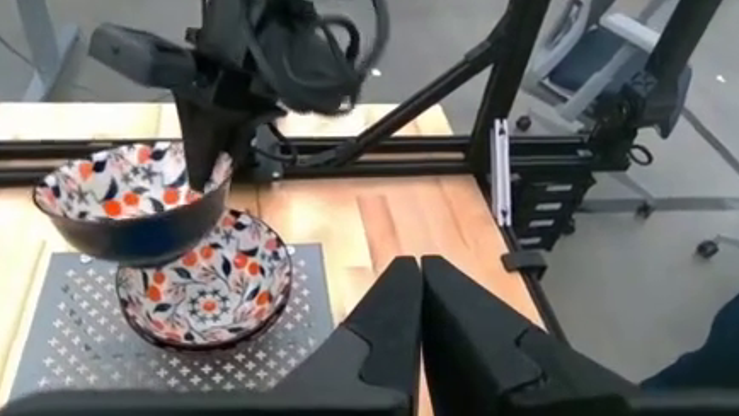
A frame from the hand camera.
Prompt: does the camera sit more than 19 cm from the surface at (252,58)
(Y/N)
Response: Y

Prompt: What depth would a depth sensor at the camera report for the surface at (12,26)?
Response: 254.6 cm

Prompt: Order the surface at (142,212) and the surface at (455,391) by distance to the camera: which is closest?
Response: The surface at (455,391)

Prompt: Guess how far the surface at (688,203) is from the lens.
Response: 233.6 cm

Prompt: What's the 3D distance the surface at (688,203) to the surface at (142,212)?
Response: 247.2 cm

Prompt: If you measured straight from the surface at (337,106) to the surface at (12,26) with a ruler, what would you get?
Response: 286.3 cm

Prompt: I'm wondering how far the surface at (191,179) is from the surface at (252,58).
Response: 10.4 cm

